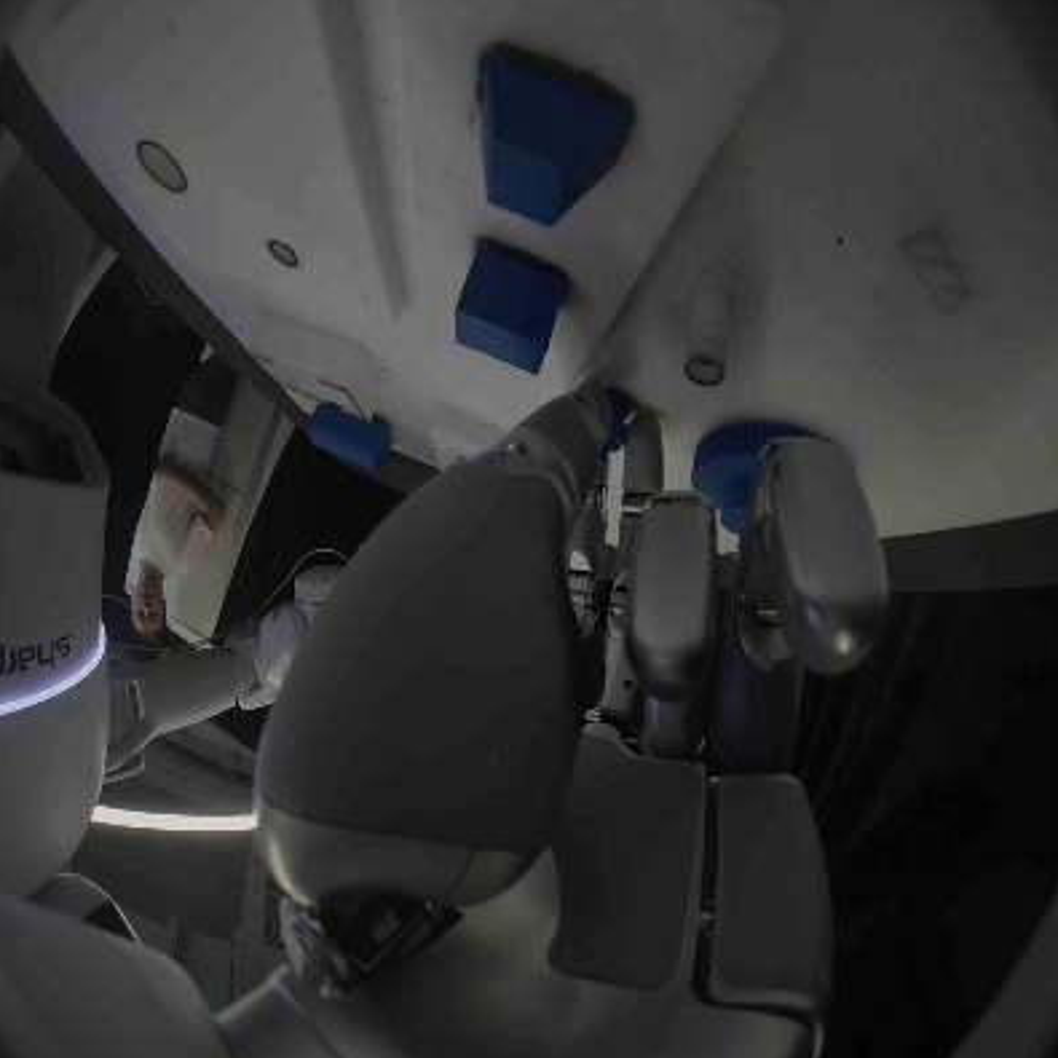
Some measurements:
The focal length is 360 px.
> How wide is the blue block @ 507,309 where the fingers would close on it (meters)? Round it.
0.02 m or so.
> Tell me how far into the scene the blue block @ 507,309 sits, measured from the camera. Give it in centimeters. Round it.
7 cm from the camera.
